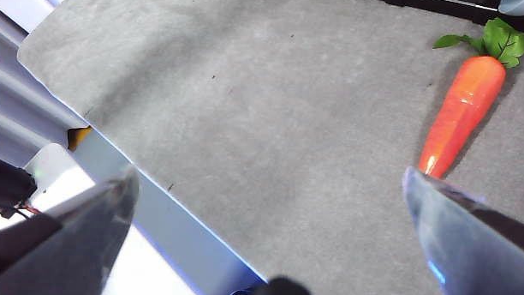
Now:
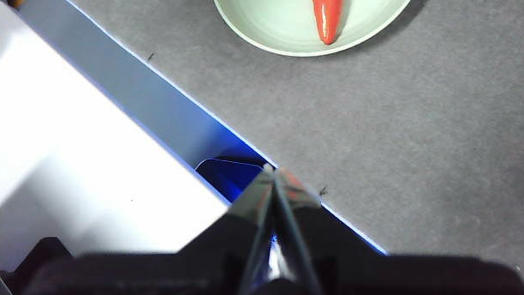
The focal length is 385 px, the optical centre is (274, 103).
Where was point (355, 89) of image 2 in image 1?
[343, 210]
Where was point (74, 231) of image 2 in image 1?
out of view
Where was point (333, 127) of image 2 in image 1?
[324, 247]
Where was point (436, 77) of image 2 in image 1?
hidden
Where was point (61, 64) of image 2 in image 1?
hidden
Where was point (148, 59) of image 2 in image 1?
[168, 189]
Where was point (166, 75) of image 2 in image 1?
[182, 203]
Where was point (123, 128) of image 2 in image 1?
[142, 253]
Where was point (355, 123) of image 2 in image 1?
[344, 243]
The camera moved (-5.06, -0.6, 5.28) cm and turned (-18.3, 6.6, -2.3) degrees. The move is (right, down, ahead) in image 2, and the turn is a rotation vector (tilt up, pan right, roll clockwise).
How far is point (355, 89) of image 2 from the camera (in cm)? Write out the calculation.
Match in image 1: (343, 210)
Lens distortion: small
Corrected for the turn = (343, 210) rotated by (18.3, -6.6, 2.3) degrees = (294, 85)
Parallax in x = 294 - 355 = -61 px
Pixels from centre = 294 - 274 = 20 px
Depth = (focal length × move right - pixels from centre × move ahead) / parallax = (385 × (-5.06) - 20 × 5.28) / (-61) = (-1948.1 - 105.6) / (-61) = -2053.7 / (-61) = 33.7 cm
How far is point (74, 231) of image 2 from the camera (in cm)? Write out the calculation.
Match in image 1: out of view, so can't triangulate
Estimated depth ≈ 36.5 cm
